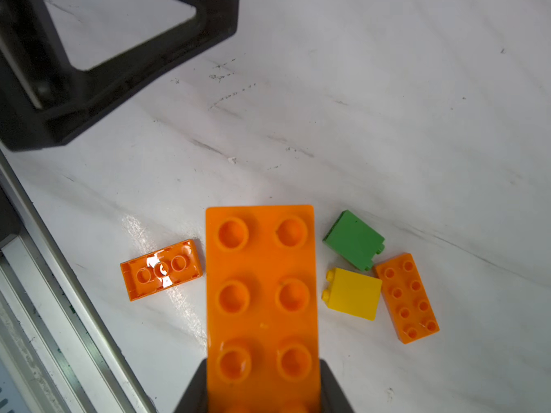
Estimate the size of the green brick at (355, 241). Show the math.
Physical size ≈ 4.0 cm
Edge pixels: (334, 224), (373, 255)
Apparent size = √((373 − 334)² + (255 − 224)²) = 50 px
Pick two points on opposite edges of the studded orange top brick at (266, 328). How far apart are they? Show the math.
Physical size ≈ 3.0 cm
Edge pixels: (207, 330), (317, 327)
Apparent size = √((317 − 207)² + (330 − 327)²) = 110 px
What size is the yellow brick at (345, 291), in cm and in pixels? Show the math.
Physical size ≈ 4.2 cm
Edge pixels: (327, 287), (378, 300)
Apparent size = √((378 − 327)² + (300 − 287)²) = 53 px
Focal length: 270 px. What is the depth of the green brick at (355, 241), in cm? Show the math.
Distance from the camera = focal length × physical size / apparent size = 270 × 4.0 / 50 = 21.6 cm
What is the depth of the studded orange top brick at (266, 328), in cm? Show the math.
Distance from the camera = focal length × physical size / apparent size = 270 × 3.0 / 110 = 7.4 cm
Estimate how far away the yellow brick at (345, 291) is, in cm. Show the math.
Distance from the camera = focal length × physical size / apparent size = 270 × 4.2 / 53 = 21.4 cm
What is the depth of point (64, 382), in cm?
24.4
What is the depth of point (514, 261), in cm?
23.5
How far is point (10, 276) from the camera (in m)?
0.25
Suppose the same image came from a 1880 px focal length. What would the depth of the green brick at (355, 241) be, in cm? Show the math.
Distance from the camera = focal length × physical size / apparent size = 1880 × 4.0 / 50 = 150.4 cm
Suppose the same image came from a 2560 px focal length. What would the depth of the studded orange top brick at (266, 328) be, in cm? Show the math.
Distance from the camera = focal length × physical size / apparent size = 2560 × 3.0 / 110 = 69.8 cm
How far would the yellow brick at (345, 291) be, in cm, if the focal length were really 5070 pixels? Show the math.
Distance from the camera = focal length × physical size / apparent size = 5070 × 4.2 / 53 = 401.8 cm
